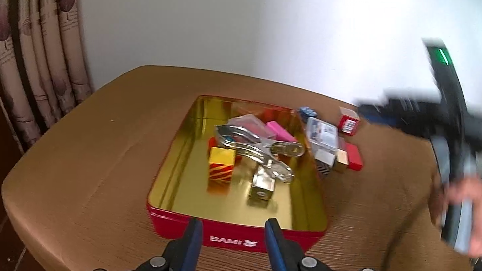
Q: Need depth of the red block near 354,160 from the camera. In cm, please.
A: 31.7
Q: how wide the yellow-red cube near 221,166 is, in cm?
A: 3.2
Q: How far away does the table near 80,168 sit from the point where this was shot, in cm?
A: 26.7
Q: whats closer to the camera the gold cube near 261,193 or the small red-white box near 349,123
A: gold cube
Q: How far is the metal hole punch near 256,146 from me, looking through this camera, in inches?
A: 11.0
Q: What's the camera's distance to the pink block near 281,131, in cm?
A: 31.7
